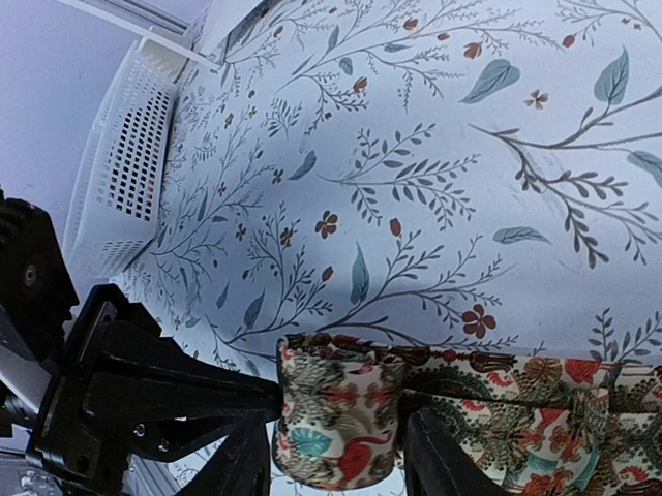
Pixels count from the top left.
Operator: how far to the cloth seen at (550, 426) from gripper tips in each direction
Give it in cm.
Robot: Looks like 7.4 cm right, 1.0 cm down and 0.3 cm back.
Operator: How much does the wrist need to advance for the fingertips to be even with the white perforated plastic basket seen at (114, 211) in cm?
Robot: Roughly 27.1 cm.
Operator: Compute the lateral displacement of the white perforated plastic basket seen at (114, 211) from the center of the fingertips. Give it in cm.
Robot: Approximately 24.9 cm left.
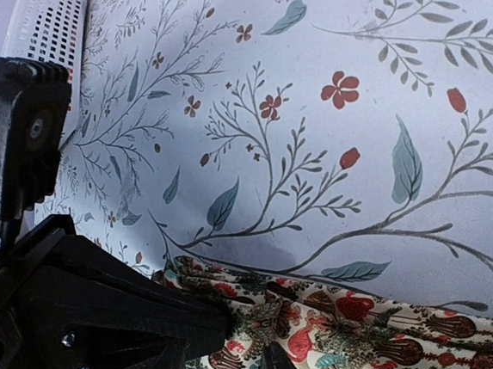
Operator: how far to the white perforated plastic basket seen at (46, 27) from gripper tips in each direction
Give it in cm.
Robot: Looks like 20.4 cm left, 16.4 cm up and 26.4 cm forward.
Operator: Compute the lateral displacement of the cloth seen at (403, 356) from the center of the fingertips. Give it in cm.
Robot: Approximately 6.5 cm right.
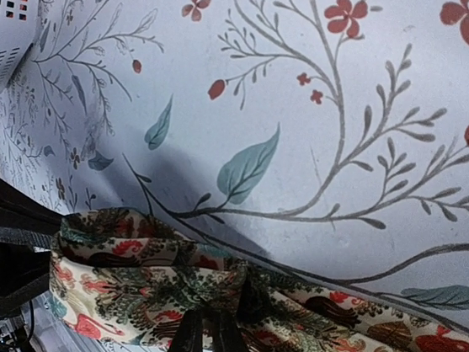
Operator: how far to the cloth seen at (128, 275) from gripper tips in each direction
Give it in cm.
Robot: Looks like 2.5 cm left, 2.2 cm up and 0.1 cm forward.
